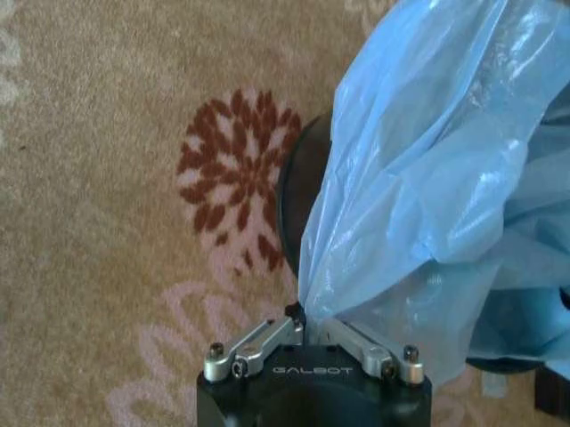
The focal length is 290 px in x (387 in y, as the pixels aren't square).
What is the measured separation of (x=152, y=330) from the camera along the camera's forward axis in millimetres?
357

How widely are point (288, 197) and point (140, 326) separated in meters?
0.224

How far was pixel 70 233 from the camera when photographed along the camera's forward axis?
1.144 feet

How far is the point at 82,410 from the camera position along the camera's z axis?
12.75 inches

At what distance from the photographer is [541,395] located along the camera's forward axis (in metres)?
0.503

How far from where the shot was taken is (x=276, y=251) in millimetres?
420

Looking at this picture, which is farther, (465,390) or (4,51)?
(465,390)

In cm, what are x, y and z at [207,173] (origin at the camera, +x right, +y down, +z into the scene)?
(-11.7, -4.7, 41.0)

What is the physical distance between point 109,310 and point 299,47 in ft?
1.337

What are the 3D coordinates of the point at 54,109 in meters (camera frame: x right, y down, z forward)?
(-0.298, -0.102, 0.364)

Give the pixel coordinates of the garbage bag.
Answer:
(427, 188)

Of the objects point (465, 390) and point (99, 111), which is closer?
point (99, 111)

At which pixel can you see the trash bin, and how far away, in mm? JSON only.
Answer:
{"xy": [299, 191], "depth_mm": 397}

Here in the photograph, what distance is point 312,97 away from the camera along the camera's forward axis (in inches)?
19.00

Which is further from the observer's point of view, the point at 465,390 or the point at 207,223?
the point at 465,390

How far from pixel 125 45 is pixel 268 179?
0.244 meters

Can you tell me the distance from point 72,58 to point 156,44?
0.105 metres

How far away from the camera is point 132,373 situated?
1.127 feet

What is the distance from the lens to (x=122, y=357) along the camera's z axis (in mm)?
343
